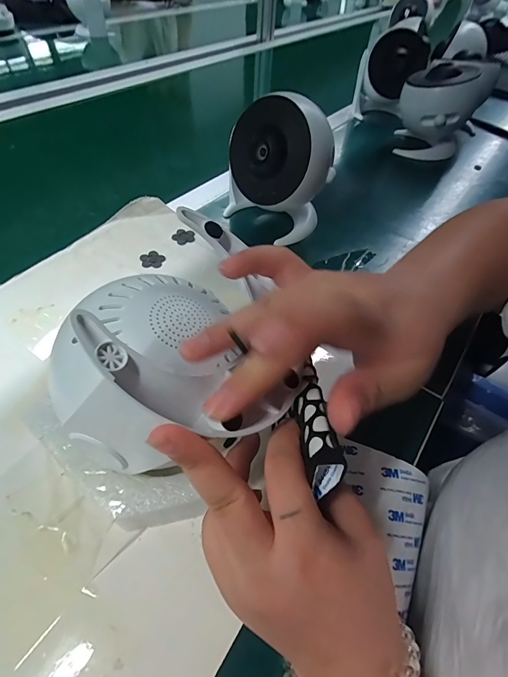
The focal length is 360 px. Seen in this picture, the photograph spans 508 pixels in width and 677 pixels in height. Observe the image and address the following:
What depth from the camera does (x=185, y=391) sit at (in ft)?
0.49

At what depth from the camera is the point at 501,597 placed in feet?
0.60

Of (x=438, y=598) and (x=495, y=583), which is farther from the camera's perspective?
(x=438, y=598)

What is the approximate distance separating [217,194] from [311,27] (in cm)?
116.4

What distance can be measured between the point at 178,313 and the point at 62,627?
179 millimetres

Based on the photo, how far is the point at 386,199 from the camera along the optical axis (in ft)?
1.68

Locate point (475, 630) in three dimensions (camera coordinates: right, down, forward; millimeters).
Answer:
(112, 148, 182)

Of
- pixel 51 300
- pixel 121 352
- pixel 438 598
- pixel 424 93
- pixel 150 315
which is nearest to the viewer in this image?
pixel 121 352

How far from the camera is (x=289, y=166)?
1.224 feet

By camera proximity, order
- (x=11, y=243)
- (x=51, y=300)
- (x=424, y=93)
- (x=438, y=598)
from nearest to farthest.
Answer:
(x=438, y=598), (x=51, y=300), (x=11, y=243), (x=424, y=93)

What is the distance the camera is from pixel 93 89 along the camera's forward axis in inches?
30.21

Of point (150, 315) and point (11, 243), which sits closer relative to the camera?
point (150, 315)

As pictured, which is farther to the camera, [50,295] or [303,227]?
[303,227]

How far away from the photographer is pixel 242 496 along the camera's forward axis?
0.15m

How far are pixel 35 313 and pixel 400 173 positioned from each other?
570 millimetres

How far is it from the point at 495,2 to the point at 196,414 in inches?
91.20

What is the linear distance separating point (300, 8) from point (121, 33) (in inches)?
32.51

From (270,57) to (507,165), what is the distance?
892mm

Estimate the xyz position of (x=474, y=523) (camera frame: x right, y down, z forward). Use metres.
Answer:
(0.134, 0.113, 0.219)

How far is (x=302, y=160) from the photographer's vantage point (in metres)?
0.36

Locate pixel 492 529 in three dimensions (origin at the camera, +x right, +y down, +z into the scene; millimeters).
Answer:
(137, 110, 207)

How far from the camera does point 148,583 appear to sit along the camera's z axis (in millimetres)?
207

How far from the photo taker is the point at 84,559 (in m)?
0.21
